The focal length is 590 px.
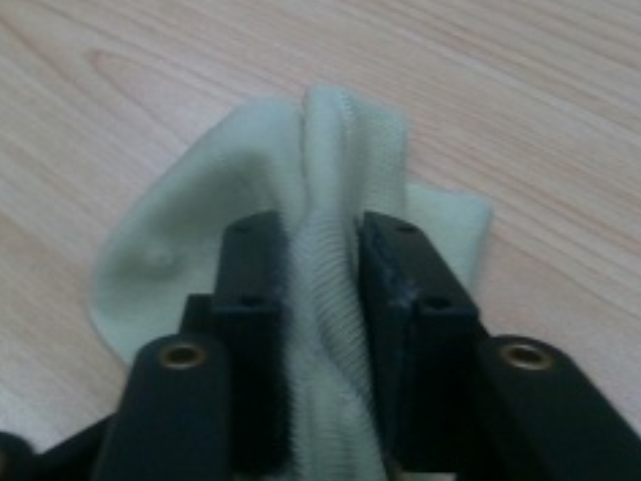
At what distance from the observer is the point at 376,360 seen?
0.278ft

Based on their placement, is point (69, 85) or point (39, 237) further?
point (69, 85)

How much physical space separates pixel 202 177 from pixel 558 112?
0.298 feet

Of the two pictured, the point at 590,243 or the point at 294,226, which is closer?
the point at 294,226

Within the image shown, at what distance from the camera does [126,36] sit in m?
0.150

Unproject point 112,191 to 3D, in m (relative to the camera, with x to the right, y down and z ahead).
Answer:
(-0.046, -0.011, 0.127)

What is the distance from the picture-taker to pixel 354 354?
0.086m

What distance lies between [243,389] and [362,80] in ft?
0.315

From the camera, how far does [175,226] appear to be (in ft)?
0.331

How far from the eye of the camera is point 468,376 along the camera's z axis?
0.241ft

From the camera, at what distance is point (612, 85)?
15.4 centimetres

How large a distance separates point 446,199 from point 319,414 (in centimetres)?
5.6

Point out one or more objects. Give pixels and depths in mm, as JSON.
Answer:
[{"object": "pale green sock", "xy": [324, 186], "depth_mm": 105}]

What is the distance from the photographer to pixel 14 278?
0.116 metres

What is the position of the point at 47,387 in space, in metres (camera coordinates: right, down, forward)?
(-0.051, 0.027, 0.106)

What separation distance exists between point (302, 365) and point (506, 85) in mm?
100

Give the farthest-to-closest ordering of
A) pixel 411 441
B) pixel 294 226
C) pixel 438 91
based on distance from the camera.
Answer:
pixel 438 91, pixel 294 226, pixel 411 441

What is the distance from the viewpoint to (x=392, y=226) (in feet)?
0.309
